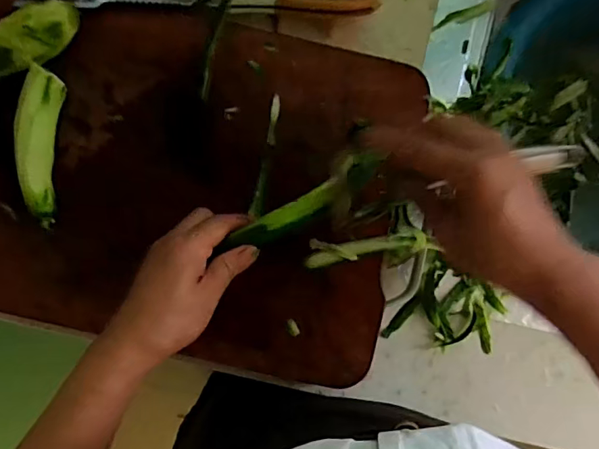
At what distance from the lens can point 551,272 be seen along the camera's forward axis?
0.925ft

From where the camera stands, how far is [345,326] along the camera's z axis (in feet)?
1.344

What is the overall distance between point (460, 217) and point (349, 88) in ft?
0.615

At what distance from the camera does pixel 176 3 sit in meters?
0.435

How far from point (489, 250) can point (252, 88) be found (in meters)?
0.239

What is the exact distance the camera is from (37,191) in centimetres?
37.2

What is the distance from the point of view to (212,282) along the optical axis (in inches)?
12.74

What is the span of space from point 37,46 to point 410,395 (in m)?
0.428

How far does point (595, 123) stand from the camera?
597mm

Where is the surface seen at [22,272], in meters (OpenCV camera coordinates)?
(-0.232, 0.041, 0.388)

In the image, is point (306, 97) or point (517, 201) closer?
point (517, 201)

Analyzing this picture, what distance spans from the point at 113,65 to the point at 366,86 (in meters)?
0.216

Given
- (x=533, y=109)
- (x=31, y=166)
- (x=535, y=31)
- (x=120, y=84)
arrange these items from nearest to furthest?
(x=31, y=166) < (x=120, y=84) < (x=535, y=31) < (x=533, y=109)

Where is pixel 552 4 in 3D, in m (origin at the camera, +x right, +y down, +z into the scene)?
(0.231, -0.200, 0.502)

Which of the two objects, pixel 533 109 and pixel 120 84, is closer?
pixel 120 84

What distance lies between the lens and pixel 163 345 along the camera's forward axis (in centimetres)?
29.6

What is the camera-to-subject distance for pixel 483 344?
1.474ft

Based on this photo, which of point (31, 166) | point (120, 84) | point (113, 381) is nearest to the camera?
point (113, 381)

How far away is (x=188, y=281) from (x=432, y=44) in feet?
1.057

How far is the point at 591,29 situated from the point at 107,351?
59.6 cm

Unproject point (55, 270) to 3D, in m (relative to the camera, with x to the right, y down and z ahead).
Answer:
(-0.206, 0.040, 0.393)

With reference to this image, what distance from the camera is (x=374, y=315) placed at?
413 millimetres

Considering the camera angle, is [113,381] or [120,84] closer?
[113,381]
